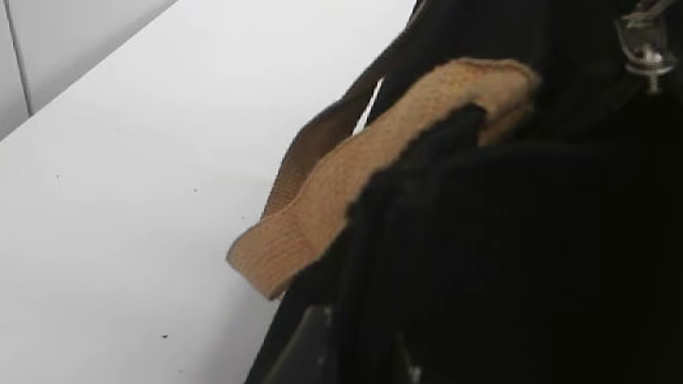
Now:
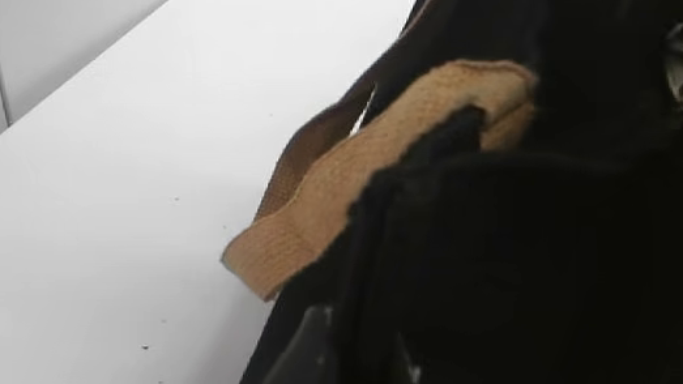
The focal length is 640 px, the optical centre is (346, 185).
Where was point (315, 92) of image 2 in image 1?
[330, 87]
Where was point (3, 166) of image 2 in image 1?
[24, 156]
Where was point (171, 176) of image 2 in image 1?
[188, 169]
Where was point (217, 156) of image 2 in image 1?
[233, 149]
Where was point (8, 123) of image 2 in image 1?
[28, 114]
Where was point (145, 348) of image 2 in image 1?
[164, 336]
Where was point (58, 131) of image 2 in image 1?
[77, 122]
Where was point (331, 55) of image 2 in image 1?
[346, 51]
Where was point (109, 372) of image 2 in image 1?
[126, 360]
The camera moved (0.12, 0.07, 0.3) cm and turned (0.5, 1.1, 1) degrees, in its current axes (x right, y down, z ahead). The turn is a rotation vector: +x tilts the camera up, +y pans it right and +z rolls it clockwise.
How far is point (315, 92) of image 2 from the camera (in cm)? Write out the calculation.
Match in image 1: (330, 87)
Lens distortion: small
Without the rotation = (330, 87) rotated by (-0.5, -1.1, -1) degrees = (316, 93)
Parallax in x = 316 - 315 = 1 px, too small to triangulate
Estimated depth ≈ 45.8 cm
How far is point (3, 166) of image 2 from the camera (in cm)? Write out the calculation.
Match in image 1: (24, 156)
Lens distortion: small
Without the rotation = (24, 156) rotated by (-0.5, -1.1, -1) degrees = (8, 167)
Parallax in x = 8 - 3 = 5 px, too small to triangulate
Estimated depth ≈ 34.7 cm
